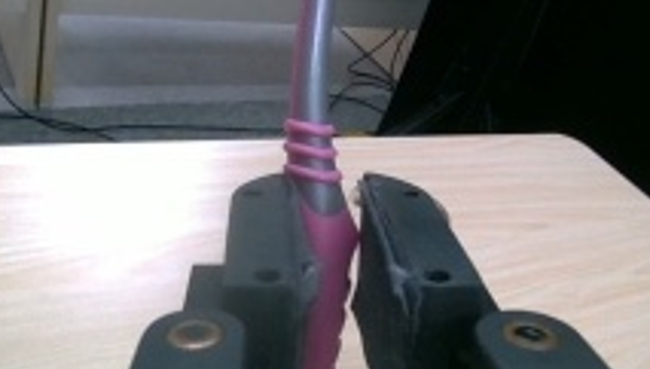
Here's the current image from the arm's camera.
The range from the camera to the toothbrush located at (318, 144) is 0.10 m.
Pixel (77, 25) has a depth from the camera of 1.55 m.
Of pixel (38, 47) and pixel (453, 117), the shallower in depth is pixel (38, 47).
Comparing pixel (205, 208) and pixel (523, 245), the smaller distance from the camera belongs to pixel (205, 208).
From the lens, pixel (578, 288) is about 0.45 m away.
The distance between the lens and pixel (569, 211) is 0.53 m.
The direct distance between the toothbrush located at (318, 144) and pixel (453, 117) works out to 1.57 m.
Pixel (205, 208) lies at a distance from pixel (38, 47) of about 1.19 m.
